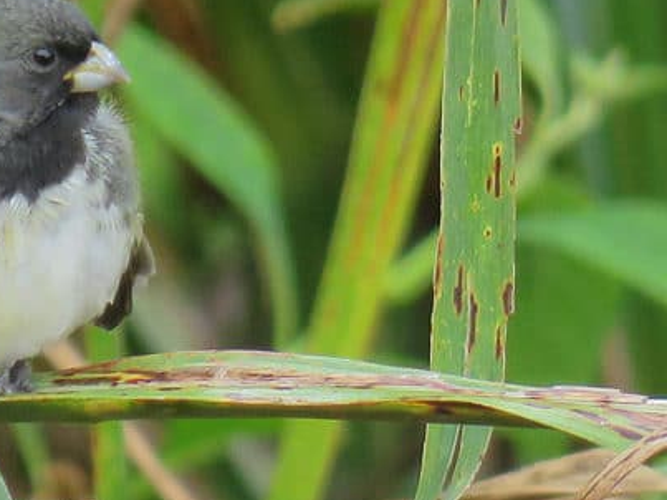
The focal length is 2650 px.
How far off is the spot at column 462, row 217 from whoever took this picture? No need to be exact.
About 0.35 m

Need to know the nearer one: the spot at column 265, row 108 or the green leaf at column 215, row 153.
The green leaf at column 215, row 153

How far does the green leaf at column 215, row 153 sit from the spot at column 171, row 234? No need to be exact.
About 0.16 m

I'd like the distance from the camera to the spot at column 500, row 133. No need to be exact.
About 0.36 m

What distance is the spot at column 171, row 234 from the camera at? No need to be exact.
About 0.70 m

